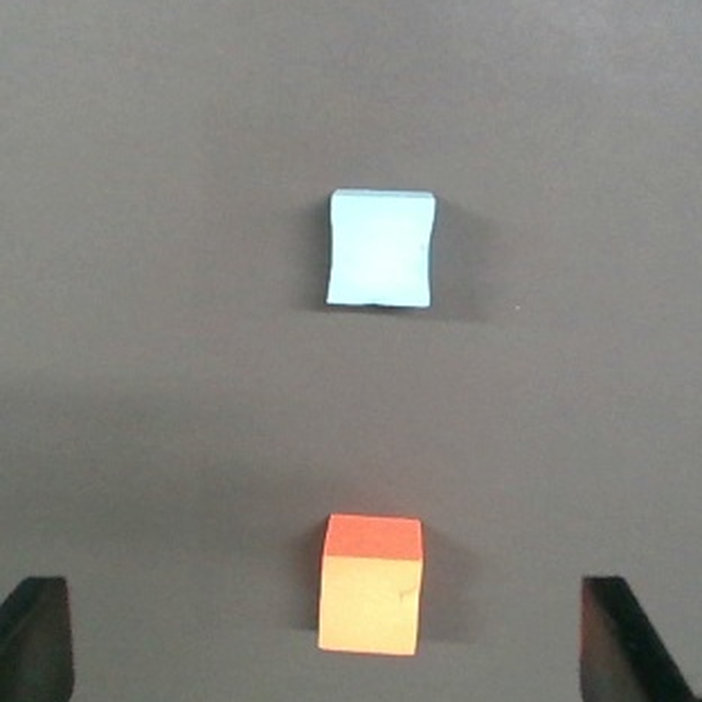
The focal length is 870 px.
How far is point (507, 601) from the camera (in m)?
0.593
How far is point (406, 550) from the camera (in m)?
0.545
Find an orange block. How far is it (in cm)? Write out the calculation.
Pixel: (372, 568)
Endpoints: (366, 650), (375, 518)
Apparent size = sqrt((375 - 366)^2 + (650 - 518)^2) = 132 px
True size: about 8.2 cm
Distance from the camera = focal length * true size / apparent size = 870 * 8.2 / 132 = 54.0 cm
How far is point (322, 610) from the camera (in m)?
0.536
